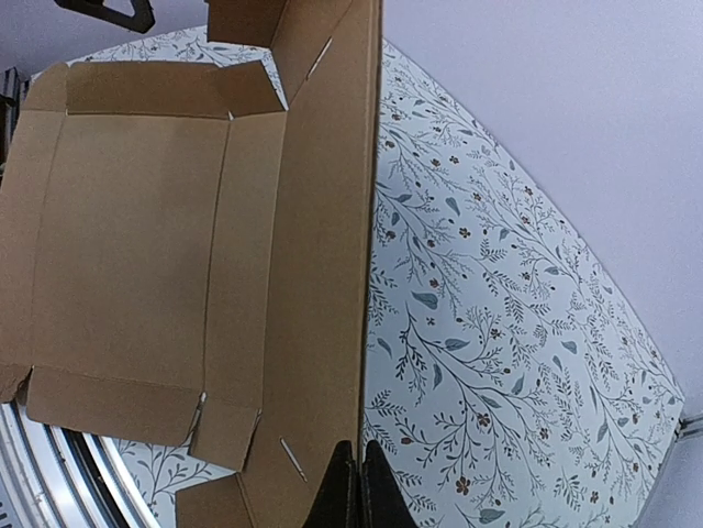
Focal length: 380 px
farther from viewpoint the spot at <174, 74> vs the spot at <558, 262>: spot at <558, 262>
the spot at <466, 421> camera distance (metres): 0.356
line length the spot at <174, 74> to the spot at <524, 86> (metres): 0.538
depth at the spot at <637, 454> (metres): 0.384
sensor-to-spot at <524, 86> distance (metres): 0.541
